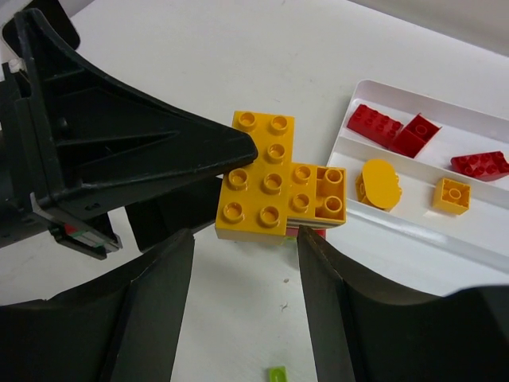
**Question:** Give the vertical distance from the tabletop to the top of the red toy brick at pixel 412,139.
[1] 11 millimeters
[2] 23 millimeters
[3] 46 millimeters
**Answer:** 3

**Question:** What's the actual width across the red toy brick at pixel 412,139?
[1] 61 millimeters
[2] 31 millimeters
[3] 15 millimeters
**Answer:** 2

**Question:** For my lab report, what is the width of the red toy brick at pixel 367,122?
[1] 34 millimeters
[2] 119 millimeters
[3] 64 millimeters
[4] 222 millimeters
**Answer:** 1

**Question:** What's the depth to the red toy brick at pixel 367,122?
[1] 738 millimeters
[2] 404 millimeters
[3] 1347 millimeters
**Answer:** 2

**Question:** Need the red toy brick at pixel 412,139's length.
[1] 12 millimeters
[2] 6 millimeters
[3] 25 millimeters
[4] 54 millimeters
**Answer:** 4

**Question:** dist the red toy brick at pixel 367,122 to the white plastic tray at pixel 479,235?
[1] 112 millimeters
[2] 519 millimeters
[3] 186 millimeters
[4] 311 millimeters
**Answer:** 3

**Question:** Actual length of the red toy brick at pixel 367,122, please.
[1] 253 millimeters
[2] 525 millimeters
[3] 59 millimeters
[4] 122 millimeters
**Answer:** 3

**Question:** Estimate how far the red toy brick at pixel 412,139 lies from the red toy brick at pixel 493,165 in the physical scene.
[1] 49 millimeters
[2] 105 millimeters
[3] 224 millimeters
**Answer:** 2

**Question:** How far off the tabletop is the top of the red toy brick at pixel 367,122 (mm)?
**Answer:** 26 millimeters

